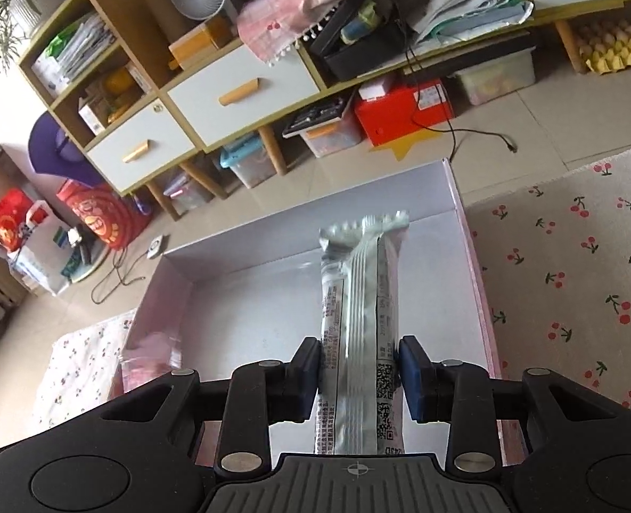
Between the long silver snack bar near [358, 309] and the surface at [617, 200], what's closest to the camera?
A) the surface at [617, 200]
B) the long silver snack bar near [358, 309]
B)

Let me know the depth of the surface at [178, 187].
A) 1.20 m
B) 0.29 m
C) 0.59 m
A)

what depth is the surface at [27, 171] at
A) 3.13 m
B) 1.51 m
B)

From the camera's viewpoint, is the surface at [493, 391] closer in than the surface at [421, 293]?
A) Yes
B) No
A)

